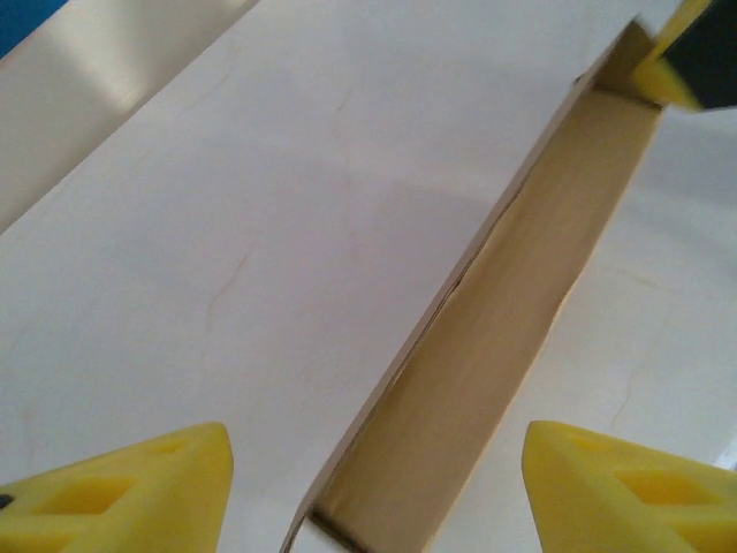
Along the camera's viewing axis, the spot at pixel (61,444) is 42.7 centimeters out.
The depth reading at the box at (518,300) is 22.3 centimeters.
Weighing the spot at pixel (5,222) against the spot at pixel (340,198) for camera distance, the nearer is the spot at pixel (340,198).
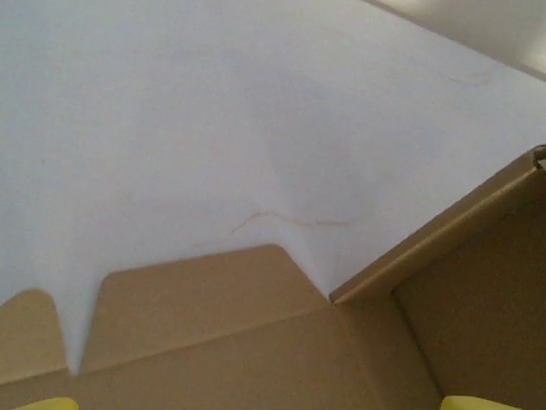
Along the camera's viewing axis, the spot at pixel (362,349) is 30.3 centimeters out.
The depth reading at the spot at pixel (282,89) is 39.9 centimeters.
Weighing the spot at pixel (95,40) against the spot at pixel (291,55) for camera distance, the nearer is the spot at pixel (95,40).
